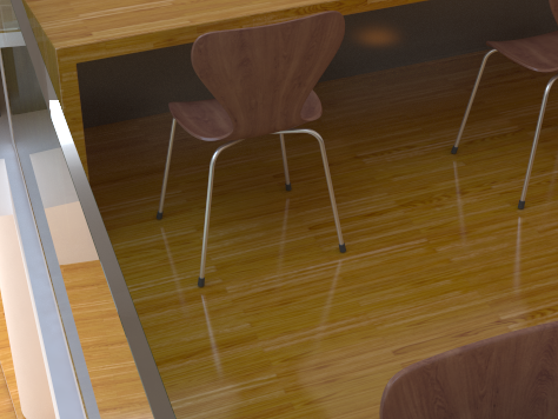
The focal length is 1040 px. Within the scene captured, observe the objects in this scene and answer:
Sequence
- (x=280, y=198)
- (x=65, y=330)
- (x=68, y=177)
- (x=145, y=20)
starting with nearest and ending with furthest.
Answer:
(x=68, y=177) → (x=65, y=330) → (x=145, y=20) → (x=280, y=198)

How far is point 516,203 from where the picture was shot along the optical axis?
3.08 m

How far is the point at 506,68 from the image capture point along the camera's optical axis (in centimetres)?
388

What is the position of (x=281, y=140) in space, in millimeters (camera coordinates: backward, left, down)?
(-3020, -7, -198)

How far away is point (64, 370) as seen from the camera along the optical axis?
8.82 ft

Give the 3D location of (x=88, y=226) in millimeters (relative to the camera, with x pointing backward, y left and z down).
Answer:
(-1546, 285, 26)

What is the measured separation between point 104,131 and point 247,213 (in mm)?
723

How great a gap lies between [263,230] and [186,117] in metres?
0.44

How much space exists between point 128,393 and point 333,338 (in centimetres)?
119

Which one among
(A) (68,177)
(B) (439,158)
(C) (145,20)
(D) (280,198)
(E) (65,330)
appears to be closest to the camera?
(A) (68,177)

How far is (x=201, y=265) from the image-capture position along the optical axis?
2.70 m

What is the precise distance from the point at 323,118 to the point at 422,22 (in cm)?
60

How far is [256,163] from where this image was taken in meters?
3.29

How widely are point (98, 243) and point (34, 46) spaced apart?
2.56 ft

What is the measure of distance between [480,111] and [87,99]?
132cm

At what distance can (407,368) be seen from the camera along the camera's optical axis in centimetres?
139

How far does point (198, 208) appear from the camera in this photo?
3.06m

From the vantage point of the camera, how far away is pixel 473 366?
4.74 ft

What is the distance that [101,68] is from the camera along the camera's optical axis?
11.2 ft

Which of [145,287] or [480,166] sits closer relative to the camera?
[145,287]

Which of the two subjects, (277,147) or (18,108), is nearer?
(18,108)

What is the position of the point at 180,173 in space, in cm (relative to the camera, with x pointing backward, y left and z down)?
(-324, 31, -11)

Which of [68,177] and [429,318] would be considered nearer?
[68,177]
